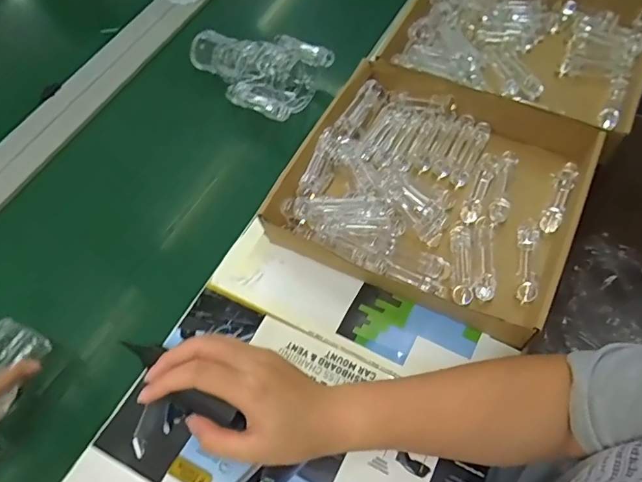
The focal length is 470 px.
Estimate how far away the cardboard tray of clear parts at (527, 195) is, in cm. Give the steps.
Edges: (305, 138), (571, 244)
Physical size ≈ 33.6 cm
Size in the image = √((571 - 305)² + (244 - 138)²) = 286 px
Distance from the camera = focal length × physical size / size in the image = 470 × 33.6 / 286 = 55.2 cm
